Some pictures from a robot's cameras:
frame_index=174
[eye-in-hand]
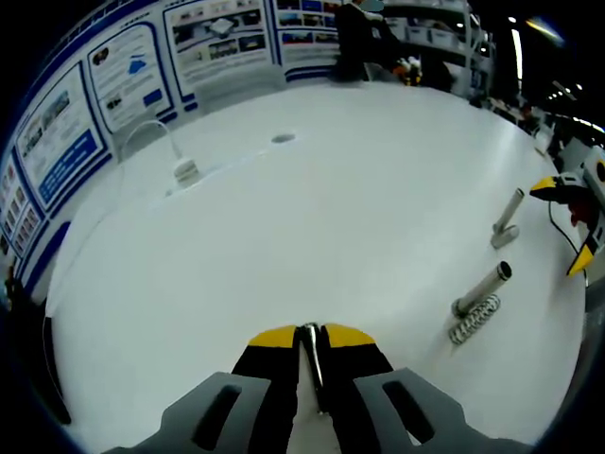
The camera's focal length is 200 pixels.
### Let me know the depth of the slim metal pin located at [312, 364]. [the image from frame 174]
Around 10.4 cm

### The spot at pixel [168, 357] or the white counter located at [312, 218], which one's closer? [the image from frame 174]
The spot at pixel [168, 357]

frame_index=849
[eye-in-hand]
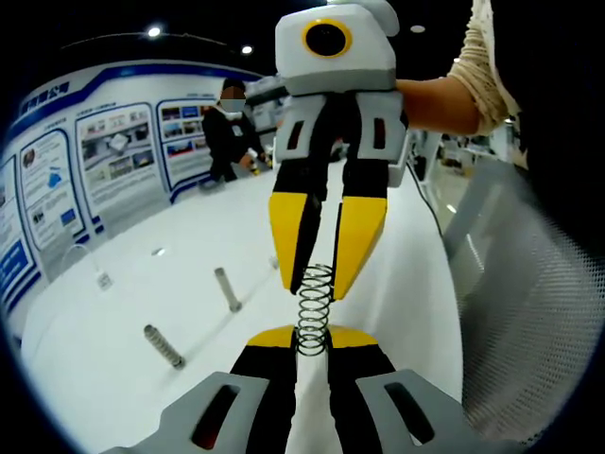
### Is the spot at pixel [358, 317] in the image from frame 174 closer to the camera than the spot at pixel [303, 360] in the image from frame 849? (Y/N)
Y

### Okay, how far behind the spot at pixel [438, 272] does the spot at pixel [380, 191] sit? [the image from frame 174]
Around 7.0 cm

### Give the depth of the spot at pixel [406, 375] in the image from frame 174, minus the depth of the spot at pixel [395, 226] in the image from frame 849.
-31.5 cm

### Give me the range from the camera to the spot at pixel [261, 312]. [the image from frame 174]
Around 13.2 cm

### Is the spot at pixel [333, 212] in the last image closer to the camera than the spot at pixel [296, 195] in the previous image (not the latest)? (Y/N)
N

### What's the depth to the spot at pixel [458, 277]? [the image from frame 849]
Around 22.7 cm

